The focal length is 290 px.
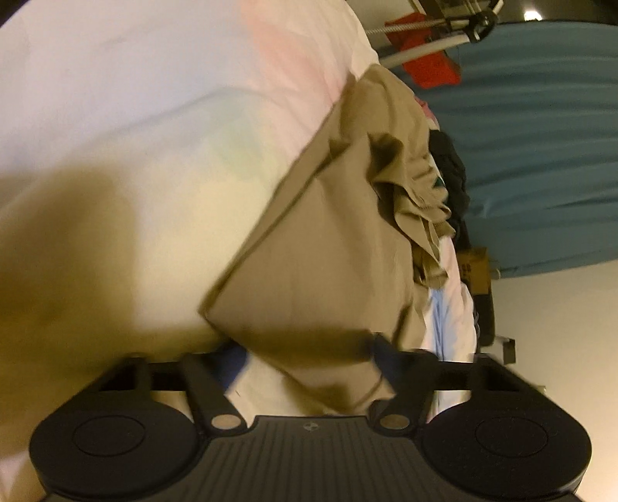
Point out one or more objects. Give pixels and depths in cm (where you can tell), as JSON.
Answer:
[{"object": "bed", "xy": [135, 116], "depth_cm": 9.3}, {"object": "tan trousers", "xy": [328, 251]}]

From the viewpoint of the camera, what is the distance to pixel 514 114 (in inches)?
45.79

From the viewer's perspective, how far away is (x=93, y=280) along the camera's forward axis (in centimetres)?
8.1

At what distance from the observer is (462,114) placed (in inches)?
51.02

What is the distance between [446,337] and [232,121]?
645 mm

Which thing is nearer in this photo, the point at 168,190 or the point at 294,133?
the point at 168,190

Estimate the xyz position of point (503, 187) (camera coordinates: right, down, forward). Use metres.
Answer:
(1.192, -0.497, 1.486)

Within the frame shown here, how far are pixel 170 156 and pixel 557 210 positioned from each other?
2.20 m

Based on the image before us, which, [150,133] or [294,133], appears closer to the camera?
[150,133]

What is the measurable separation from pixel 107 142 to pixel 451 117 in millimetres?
1708

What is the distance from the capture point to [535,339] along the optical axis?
4.937 feet

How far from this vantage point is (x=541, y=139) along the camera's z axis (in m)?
1.17

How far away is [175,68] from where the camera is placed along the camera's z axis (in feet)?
0.35

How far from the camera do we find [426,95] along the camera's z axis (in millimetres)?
1292

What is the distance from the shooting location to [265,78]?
0.17 meters

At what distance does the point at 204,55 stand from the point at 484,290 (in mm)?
2040

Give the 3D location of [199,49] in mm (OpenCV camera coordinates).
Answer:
(-65, -124, 120)

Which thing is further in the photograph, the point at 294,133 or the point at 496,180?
the point at 496,180
